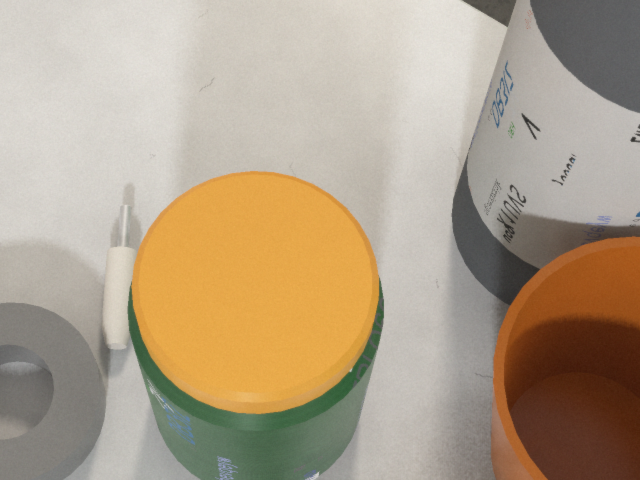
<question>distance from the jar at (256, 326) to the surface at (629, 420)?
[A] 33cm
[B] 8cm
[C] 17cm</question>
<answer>[C]</answer>
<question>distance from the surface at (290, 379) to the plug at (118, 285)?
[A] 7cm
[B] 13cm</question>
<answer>[B]</answer>
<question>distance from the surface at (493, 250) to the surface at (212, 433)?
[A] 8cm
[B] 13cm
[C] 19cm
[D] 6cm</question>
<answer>[B]</answer>
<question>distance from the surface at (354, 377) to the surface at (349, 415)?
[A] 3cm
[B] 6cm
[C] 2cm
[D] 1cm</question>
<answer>[A]</answer>
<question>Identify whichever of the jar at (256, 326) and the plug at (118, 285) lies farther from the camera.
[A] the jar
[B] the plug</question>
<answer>[B]</answer>
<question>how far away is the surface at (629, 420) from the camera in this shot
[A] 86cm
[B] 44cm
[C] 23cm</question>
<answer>[B]</answer>
